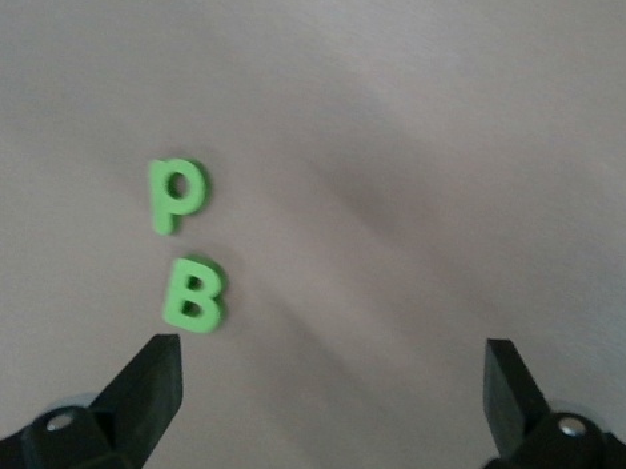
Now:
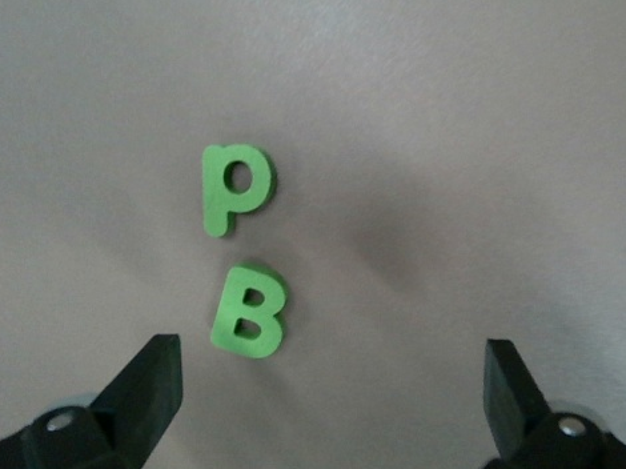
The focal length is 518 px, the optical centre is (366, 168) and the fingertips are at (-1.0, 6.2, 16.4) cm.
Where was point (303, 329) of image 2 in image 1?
[239, 309]
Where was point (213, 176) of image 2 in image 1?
[157, 185]
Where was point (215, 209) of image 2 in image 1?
[160, 212]
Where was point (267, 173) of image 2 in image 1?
[202, 182]
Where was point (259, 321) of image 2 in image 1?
[200, 303]
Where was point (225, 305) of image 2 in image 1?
[173, 290]
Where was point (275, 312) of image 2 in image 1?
[213, 296]
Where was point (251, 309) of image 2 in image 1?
[194, 293]
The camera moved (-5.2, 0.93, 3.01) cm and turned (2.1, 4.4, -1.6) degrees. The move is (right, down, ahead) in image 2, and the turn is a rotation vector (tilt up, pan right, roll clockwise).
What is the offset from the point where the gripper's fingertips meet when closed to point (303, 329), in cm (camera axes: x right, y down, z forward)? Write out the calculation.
Match in image 1: (239, 309)
Lens distortion: small
Corrected for the turn = (239, 309) rotated by (-2.1, -4.4, 1.6) degrees = (190, 329)
Parallax in x = 190 - 303 = -113 px
Pixels from centre = 190 - 366 = -176 px
Depth = (focal length · move right - pixels from centre · move ahead) / parallax = (518 · (-5.2) - (-176) · 3.01) / (-113) = (-2693.6 - (-529.76)) / (-113) = -2163.84 / (-113) = 19.1 cm
Right of the camera = (x - centre x) · depth / focal length = (303 - 366) · 19.1 / 518 = -2.3 cm
Down from the camera = (y - centre y) · depth / focal length = (329 - 168) · 19.1 / 518 = 5.9 cm
From the fingertips = (right, down, depth) - fingertips = (-2.3, 5.9, 19.1) - (-1.0, 6.2, 16.4) = (-1.3, -0.3, 2.7) cm
Would the fingertips close on that exact spot? no
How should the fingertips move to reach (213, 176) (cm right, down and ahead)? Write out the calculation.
Match in image 1: (157, 185)
Lens distortion: small
Corrected for the turn = (157, 185) rotated by (-2.1, -4.4, 1.6) degrees = (108, 198)
Parallax in x = 108 - 213 = -105 px
Pixels from centre = 108 - 366 = -258 px
Depth = (focal length · move right - pixels from centre · move ahead) / parallax = (518 · (-5.2) - (-258) · 3.01) / (-105) = (-2693.6 - (-776.58)) / (-105) = -1917.02 / (-105) = 18.3 cm
Right of the camera = (x - centre x) · depth / focal length = (213 - 366) · 18.3 / 518 = -5.4 cm
Down from the camera = (y - centre y) · depth / focal length = (176 - 168) · 18.3 / 518 = 0.3 cm
From the fingertips = (right, down, depth) - fingertips = (-5.4, 0.3, 18.3) - (-1.0, 6.2, 16.4) = (-4.4, -5.9, 1.9) cm
Would the fingertips close on that exact spot? no
